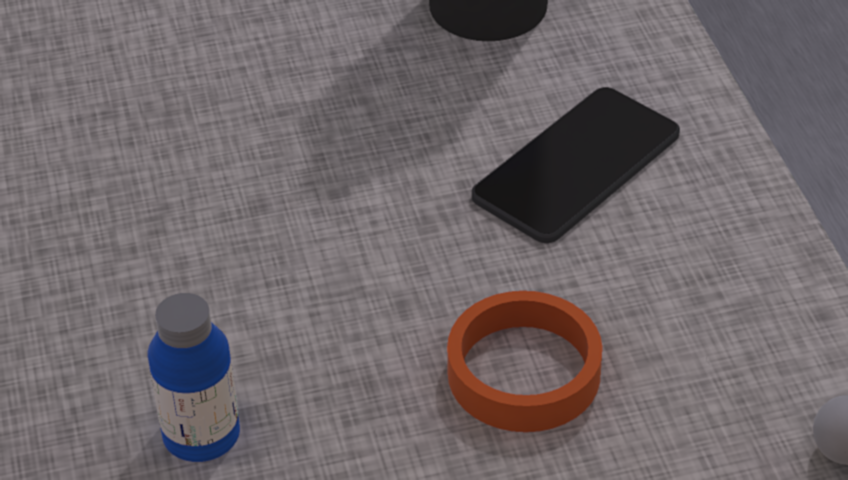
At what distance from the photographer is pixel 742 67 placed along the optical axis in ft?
8.159

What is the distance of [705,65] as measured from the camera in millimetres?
1365

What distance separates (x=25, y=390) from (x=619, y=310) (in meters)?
0.369

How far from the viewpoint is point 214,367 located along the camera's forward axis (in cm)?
107.2

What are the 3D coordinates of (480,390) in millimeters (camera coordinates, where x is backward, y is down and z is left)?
(-1121, 88, -33)

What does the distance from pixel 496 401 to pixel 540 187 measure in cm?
20.2

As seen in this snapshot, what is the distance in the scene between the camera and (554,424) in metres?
1.129

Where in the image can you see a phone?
[575, 164]

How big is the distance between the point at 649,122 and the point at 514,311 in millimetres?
206

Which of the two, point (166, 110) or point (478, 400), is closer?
point (478, 400)

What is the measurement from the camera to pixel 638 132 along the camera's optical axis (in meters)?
1.303

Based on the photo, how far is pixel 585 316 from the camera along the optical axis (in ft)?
3.811

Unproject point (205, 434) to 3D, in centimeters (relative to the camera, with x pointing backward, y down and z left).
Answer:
(-110.2, 11.2, 12.6)

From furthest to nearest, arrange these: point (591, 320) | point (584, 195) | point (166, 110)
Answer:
point (166, 110) > point (584, 195) > point (591, 320)

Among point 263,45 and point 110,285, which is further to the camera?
point 263,45

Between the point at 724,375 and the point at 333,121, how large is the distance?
341 millimetres

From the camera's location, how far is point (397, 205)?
1.269 meters

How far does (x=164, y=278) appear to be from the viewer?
1.225m
